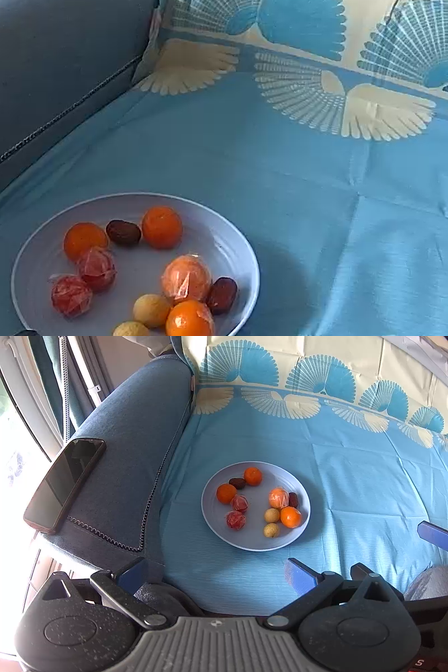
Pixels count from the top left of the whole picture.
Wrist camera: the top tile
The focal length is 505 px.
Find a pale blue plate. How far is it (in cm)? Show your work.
Pixel: (235, 241)
Edge pixels: (12, 297), (259, 273)
Size in pixels = sqrt((259 - 12)^2 + (297 - 273)^2) = 248 px
Physical size: about 19.8 cm
Distance from the camera = focal length * physical size / size in pixels = 505 * 19.8 / 248 = 40.3 cm
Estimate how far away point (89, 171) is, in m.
0.542
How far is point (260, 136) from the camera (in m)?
0.611
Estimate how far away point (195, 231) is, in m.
0.455
